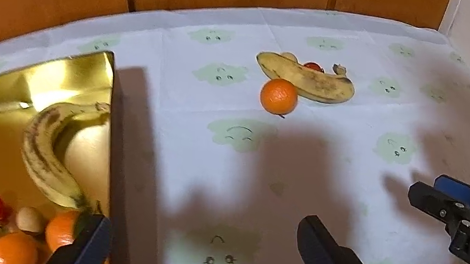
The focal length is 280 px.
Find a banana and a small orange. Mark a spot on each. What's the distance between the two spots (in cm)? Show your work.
Banana: at (319, 87), depth ~ 29.8 cm
Small orange: at (278, 97), depth ~ 27.8 cm
Difference in the image plane ~ 5.8 cm
Depth difference = 29.8 - 27.8 = 2.0 cm
Total distance = sqrt(difference in the image plane**2 + depth difference**2) = sqrt(5.8**2 + 2.0**2) = 6.1 cm
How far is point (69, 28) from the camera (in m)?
0.430
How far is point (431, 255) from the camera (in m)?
0.181
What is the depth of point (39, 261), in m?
0.181
